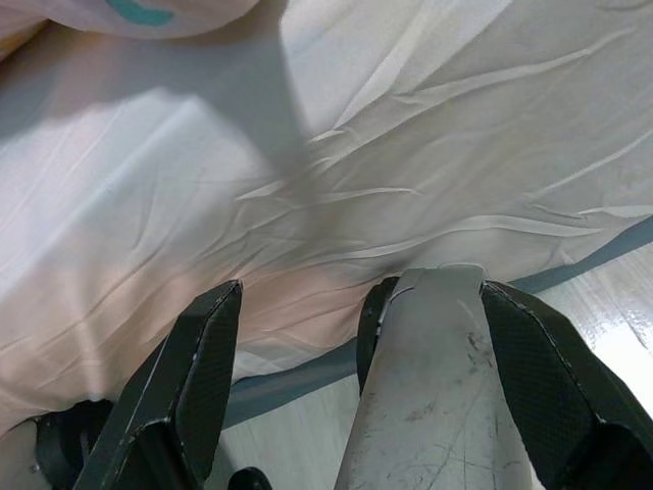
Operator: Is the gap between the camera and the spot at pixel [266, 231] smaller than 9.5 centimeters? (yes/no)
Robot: No
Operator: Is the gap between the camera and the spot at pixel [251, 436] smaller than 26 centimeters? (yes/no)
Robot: No
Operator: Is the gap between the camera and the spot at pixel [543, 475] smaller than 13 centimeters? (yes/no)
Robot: Yes
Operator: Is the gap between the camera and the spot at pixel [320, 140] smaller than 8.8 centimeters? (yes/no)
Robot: No
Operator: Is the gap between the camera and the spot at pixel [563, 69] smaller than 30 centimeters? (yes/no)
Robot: Yes
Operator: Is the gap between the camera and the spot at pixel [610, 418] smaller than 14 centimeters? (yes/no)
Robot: Yes
